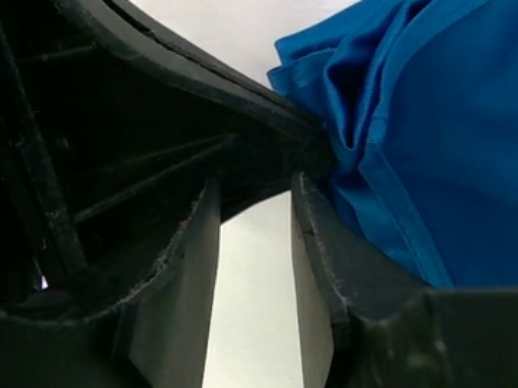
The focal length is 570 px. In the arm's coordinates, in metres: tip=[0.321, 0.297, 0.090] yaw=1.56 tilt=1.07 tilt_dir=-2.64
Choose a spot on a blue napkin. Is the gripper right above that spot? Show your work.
Blue napkin: at (499, 165)
Going straight down, the gripper lands at: (274, 188)
Error right in the picture ≈ 0.043 m
Error up in the picture ≈ 0.004 m
Picture right, in the arm's axes = (cos(yaw), sin(yaw)) = (cos(1.56), sin(1.56)) = (0.011, 1.000)
Picture up, in the arm's axes = (-sin(yaw), cos(yaw)) = (-1.000, 0.011)
Move = error right · picture right + error up · picture up = 0.043 · (0.011, 1.000) + 0.004 · (-1.000, 0.011) = (-0.004, 0.043) m
New position = tip + move = (0.321, 0.297) + (-0.004, 0.043) = (0.317, 0.340) m
Distance to move = √((-0.004)² + 0.043²) = 0.043 m
Lined up (within 0.02 m)? 0.043 ≥ 0.02, so no
